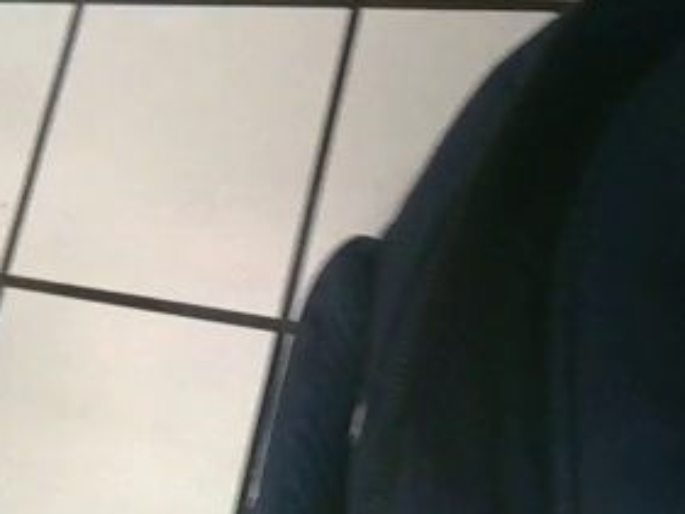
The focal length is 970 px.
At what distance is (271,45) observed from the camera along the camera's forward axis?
0.973ft

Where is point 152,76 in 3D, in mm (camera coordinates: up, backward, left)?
(57, -306, 61)

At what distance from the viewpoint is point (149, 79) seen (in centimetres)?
30.6

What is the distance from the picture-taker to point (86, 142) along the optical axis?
307 millimetres

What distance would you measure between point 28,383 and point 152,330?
0.044 metres

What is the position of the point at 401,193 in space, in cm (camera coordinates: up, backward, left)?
(1.7, -26.9, -1.6)

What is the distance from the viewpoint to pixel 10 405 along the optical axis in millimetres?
287

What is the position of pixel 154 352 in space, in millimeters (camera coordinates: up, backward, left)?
(-28, -278, 55)

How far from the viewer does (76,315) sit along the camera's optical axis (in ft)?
0.949

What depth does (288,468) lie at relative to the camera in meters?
0.210

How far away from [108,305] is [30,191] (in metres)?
0.052

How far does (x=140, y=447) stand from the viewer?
270 mm

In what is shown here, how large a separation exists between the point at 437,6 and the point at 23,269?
15.0 centimetres

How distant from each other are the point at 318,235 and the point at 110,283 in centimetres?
6.7

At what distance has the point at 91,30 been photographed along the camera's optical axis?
0.320 m

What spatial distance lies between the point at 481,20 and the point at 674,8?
7.3 centimetres

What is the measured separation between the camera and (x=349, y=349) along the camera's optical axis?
21.5cm
